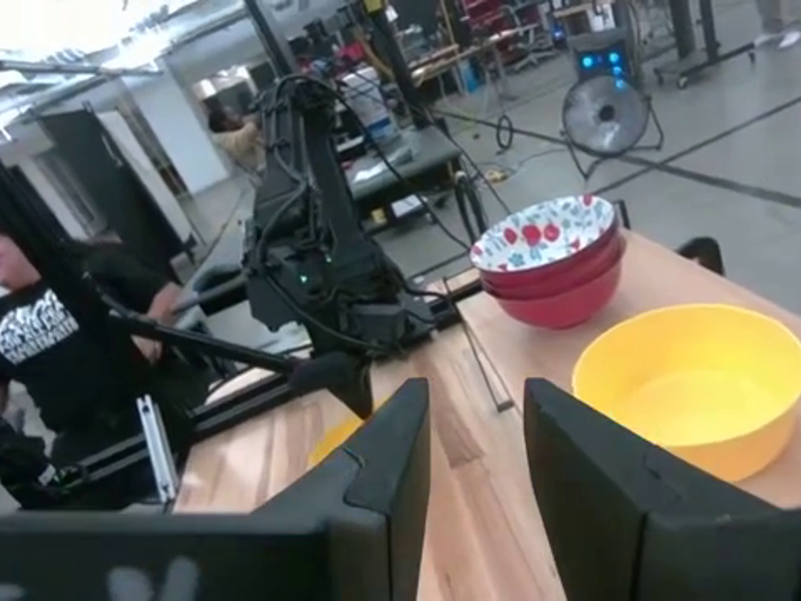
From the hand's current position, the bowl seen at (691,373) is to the right.
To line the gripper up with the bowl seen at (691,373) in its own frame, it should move 158 millimeters right and 105 millimeters down.
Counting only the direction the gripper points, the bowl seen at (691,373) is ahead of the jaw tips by 208 millimeters.
